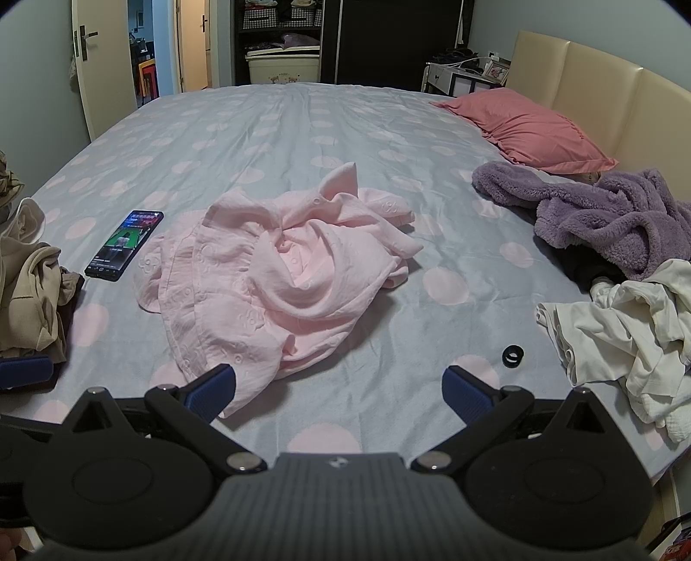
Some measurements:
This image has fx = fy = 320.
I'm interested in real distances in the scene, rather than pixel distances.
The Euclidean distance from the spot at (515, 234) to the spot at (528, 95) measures 1289 millimeters.
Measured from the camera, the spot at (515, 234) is 561 millimeters away.
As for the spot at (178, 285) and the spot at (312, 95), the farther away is the spot at (312, 95).
